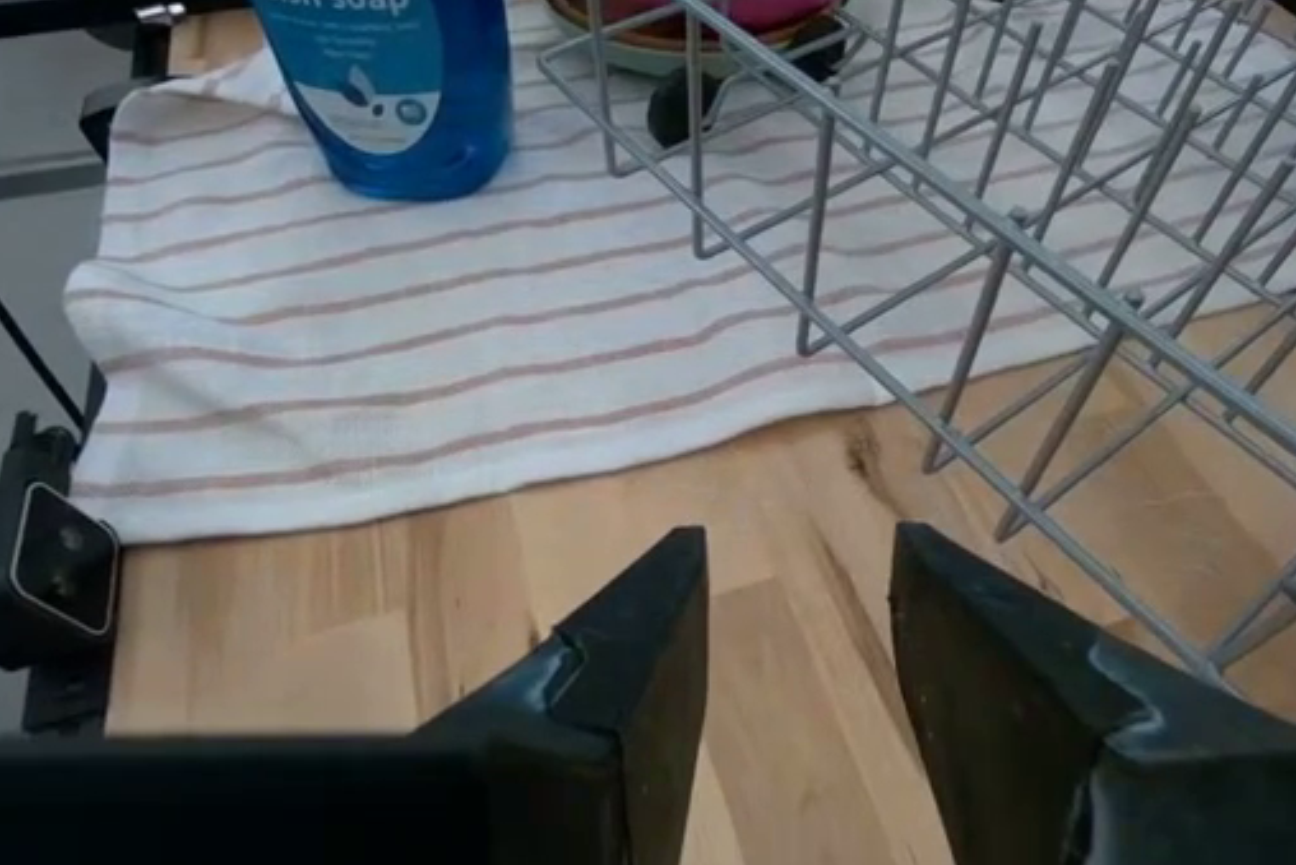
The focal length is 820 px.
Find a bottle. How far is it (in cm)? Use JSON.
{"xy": [389, 44], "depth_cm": 34.9}
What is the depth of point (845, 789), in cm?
26.2
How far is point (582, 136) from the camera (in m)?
0.454
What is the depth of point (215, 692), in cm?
27.3
